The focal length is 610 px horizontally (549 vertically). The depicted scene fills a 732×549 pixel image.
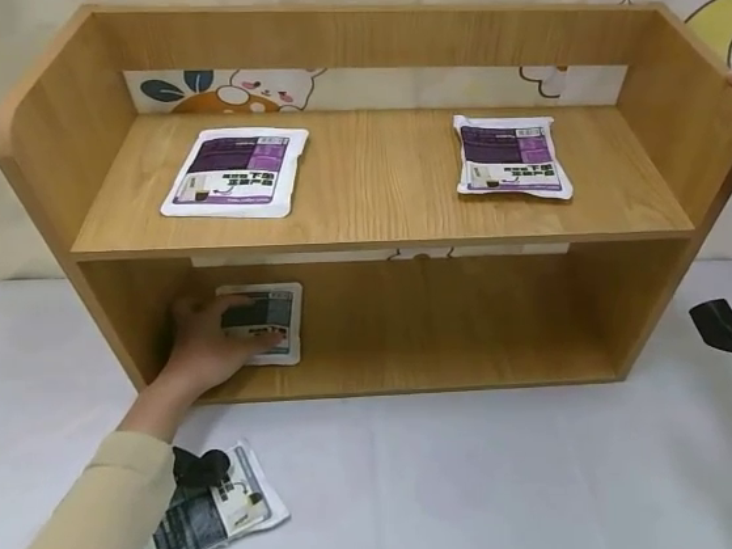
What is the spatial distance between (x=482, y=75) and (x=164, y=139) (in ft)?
1.000

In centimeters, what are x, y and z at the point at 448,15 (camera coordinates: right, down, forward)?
(6.9, -24.6, 49.3)

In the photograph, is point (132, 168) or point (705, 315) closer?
point (705, 315)

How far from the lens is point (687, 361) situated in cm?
67.0

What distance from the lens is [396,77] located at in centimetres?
56.8

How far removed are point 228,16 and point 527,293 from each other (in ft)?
1.536

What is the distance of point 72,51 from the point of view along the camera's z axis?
456 mm

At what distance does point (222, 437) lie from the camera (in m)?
0.632

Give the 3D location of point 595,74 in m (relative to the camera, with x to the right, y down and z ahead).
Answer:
(0.229, -0.221, 0.574)

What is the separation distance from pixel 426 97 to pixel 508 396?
1.171 ft

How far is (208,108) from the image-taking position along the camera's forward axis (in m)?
0.589

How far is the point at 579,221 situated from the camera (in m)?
0.474

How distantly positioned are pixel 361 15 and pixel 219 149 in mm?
177

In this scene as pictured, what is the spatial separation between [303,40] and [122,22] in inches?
5.85

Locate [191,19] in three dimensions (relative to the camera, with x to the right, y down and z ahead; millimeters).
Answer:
(-148, -240, 504)

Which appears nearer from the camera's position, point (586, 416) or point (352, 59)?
point (352, 59)

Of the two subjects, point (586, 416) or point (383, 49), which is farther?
point (586, 416)

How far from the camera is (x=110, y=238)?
0.473 metres

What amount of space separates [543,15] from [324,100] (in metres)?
0.223

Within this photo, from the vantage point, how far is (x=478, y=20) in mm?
498

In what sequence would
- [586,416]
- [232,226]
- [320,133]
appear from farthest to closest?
[586,416]
[320,133]
[232,226]

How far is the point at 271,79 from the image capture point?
56.6 cm

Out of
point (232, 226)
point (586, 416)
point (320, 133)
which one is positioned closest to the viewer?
point (232, 226)
